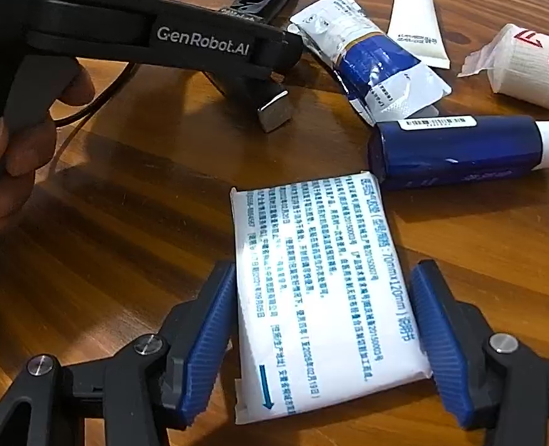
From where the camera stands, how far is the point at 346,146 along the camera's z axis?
16.1 centimetres

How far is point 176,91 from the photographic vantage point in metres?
0.19

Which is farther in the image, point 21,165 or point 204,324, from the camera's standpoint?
point 21,165

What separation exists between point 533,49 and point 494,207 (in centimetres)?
8.2

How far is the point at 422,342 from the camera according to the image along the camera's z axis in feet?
0.33

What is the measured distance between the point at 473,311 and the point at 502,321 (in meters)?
0.04

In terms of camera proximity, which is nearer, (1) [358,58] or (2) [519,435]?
(2) [519,435]

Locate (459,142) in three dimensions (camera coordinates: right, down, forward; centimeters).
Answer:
(6.6, -2.8, 12.5)

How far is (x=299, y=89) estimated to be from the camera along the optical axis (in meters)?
0.18

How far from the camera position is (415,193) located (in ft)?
0.47

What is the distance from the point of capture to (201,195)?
156 mm

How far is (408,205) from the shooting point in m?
0.14

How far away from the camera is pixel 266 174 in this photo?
158mm

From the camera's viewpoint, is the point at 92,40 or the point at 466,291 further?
the point at 466,291

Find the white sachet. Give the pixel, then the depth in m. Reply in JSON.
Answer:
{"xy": [320, 281], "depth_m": 0.114}

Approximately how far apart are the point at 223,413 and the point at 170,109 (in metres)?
0.14

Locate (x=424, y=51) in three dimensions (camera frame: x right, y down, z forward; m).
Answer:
(0.077, -0.089, 0.175)

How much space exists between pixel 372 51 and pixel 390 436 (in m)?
0.15
